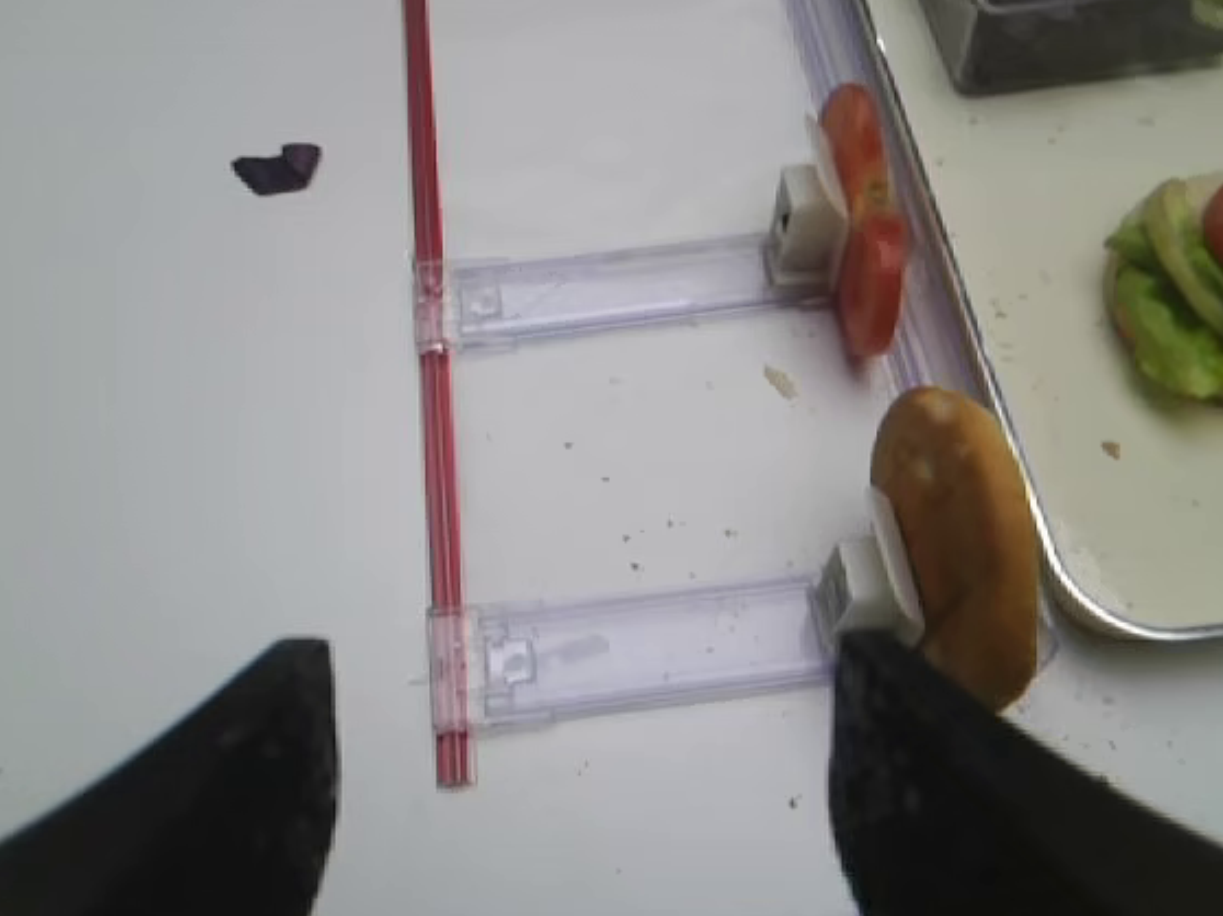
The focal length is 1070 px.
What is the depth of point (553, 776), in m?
0.32
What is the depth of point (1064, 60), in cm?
42.4
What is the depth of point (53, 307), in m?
0.41
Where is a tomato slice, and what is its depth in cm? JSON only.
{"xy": [877, 244], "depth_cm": 33.9}
